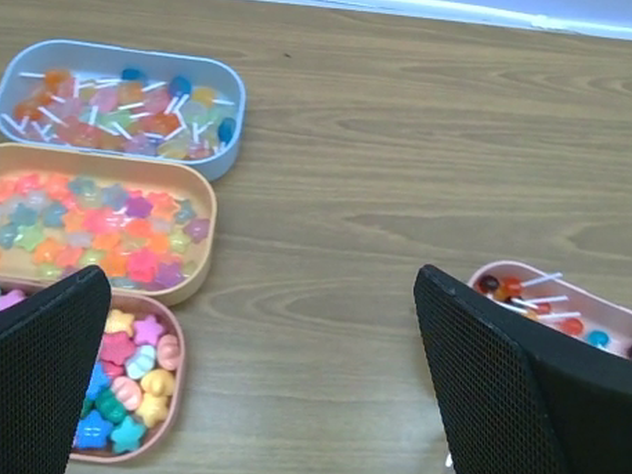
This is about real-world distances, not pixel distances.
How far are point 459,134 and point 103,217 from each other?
31.7 centimetres

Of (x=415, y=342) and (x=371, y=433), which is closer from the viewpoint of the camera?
(x=371, y=433)

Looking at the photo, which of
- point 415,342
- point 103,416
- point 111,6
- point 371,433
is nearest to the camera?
point 103,416

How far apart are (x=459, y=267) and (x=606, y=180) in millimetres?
174

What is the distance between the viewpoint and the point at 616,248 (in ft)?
1.548

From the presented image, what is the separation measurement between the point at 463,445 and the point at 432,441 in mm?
292

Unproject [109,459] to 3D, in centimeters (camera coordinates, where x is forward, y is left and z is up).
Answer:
(32.6, 12.6, -13.5)

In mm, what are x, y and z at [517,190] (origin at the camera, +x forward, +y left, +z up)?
(482, -175, 41)

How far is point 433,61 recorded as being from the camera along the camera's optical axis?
0.529m

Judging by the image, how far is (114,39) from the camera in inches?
19.19

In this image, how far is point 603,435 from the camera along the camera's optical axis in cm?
6.7

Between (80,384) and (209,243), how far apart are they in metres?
0.252

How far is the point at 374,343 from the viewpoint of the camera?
0.409 m

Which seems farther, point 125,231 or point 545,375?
point 125,231

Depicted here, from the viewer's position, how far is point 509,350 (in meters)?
0.094

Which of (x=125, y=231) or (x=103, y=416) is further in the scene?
(x=125, y=231)

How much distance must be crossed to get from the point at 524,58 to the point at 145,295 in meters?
0.433

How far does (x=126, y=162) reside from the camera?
0.395m

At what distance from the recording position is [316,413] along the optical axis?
1.256ft

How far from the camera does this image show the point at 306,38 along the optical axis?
519 mm

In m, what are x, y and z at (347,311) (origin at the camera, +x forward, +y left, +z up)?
(0.415, -0.023, -0.056)

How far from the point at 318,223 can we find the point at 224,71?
0.484 feet

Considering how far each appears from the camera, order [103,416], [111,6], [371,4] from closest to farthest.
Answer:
1. [103,416]
2. [111,6]
3. [371,4]
